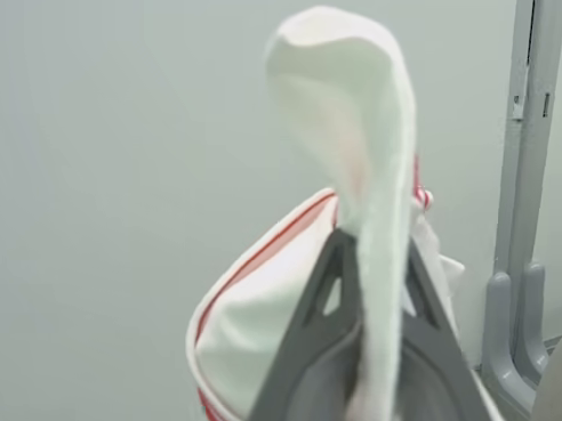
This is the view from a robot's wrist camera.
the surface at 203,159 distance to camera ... 0.572 meters
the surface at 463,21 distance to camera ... 0.631 meters
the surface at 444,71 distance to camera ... 0.645 meters
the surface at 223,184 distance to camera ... 0.589 meters
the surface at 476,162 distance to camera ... 0.708 meters
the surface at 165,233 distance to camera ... 0.584 meters
